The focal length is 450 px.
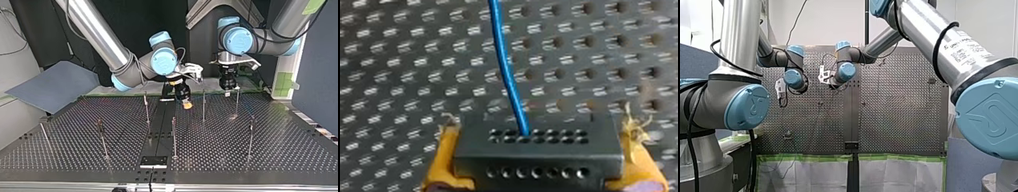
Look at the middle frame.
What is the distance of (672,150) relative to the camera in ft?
0.90

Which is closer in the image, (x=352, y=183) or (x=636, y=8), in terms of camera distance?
(x=636, y=8)

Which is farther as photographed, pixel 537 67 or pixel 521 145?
pixel 537 67

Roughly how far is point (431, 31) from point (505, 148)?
0.20m

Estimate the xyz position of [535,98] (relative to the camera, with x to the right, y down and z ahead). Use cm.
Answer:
(1.7, 0.1, 29.5)

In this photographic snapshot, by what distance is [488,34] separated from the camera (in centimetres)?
29.8

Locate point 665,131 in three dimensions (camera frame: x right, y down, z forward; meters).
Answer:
(0.096, 0.022, 0.275)

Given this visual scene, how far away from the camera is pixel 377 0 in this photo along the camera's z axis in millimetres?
315

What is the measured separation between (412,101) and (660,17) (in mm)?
172

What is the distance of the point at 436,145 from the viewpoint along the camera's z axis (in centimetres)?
31.9

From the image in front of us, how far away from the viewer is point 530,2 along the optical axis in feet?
0.94

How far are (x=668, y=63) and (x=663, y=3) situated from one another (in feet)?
0.11

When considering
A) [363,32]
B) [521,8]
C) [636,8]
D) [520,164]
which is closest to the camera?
[520,164]

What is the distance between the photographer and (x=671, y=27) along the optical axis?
0.875 ft

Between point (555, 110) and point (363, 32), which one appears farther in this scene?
point (363, 32)

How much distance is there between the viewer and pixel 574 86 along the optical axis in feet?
0.94

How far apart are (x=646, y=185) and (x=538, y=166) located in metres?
0.03

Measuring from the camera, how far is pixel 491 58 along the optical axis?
30.0 cm

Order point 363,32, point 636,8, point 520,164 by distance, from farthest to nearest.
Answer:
point 363,32
point 636,8
point 520,164

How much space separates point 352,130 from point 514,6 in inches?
5.81

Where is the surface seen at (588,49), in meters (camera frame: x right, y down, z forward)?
(0.050, -0.029, 0.281)

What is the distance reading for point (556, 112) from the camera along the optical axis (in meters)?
0.29

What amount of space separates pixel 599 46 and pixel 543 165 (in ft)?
0.58
